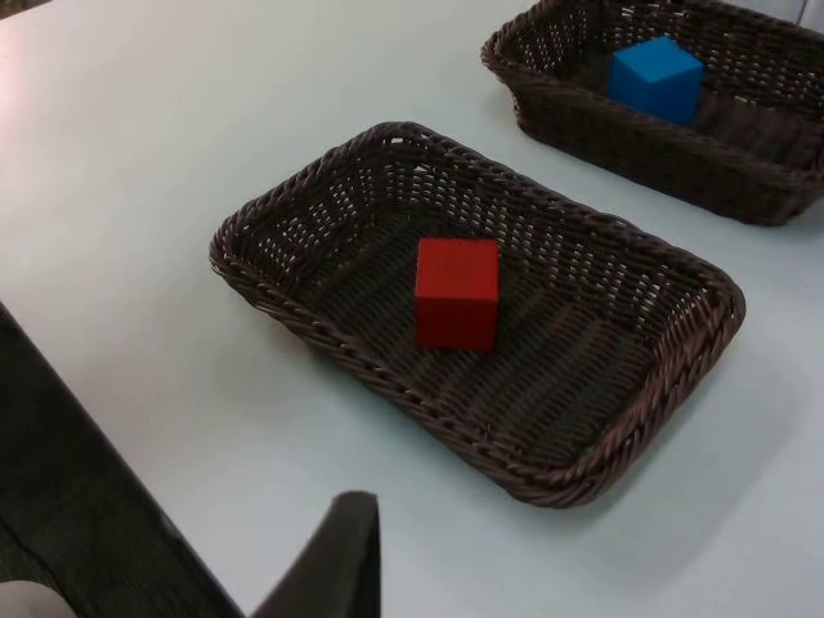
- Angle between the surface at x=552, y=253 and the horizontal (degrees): 73 deg
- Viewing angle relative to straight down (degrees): 43 deg
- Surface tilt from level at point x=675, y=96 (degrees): 90 deg
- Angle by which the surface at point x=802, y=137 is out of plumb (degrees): 90 deg
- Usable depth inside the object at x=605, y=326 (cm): 6 cm
